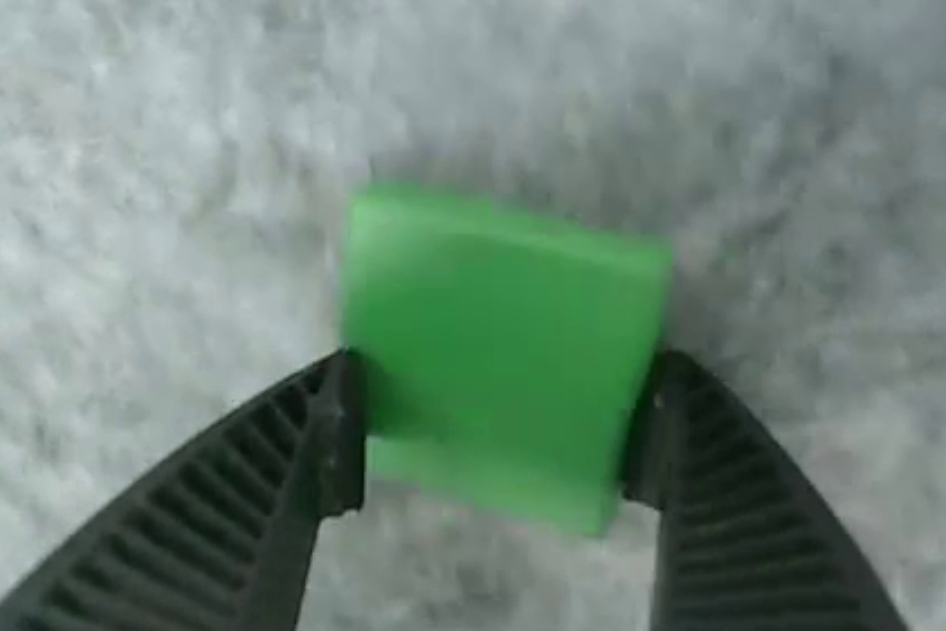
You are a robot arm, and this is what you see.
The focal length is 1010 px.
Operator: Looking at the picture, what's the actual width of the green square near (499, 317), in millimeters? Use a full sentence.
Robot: Measured across, the green square near (499, 317) comes to 35 mm.
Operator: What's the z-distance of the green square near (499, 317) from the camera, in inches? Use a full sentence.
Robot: The green square near (499, 317) is at a depth of 4.3 in.
